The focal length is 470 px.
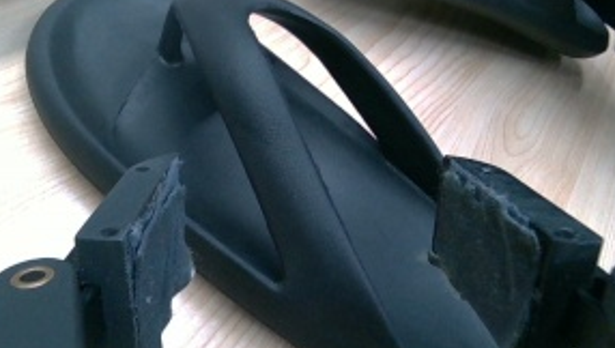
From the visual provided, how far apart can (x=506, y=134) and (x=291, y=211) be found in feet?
0.698

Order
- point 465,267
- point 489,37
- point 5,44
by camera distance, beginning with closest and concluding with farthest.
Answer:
point 465,267 → point 5,44 → point 489,37

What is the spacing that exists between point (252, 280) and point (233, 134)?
0.174ft

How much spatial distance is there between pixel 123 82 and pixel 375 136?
0.383 ft

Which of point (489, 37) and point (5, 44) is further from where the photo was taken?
point (489, 37)

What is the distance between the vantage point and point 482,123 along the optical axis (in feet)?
1.037

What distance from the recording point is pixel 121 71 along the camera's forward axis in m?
0.202

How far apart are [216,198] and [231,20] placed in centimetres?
6.9

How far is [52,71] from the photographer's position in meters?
0.183

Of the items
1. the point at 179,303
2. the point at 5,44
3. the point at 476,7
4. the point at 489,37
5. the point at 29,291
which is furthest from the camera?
the point at 489,37

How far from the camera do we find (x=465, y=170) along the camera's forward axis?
100 mm

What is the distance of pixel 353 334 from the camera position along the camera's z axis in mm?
163

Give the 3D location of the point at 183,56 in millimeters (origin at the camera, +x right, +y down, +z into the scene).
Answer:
(-59, -56, 220)

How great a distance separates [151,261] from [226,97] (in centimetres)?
9.9

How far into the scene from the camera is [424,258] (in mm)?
200

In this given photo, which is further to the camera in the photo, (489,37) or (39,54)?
(489,37)

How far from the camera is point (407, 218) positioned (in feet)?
0.687

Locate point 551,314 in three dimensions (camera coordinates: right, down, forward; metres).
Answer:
(0.039, 0.023, 0.079)

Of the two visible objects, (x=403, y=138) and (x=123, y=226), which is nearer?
(x=123, y=226)

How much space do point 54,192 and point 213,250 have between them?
0.230ft

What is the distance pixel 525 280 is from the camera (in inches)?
3.17

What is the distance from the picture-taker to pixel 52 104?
0.178 metres

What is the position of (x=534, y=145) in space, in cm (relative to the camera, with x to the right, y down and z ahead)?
(15.0, -1.9, 32.6)
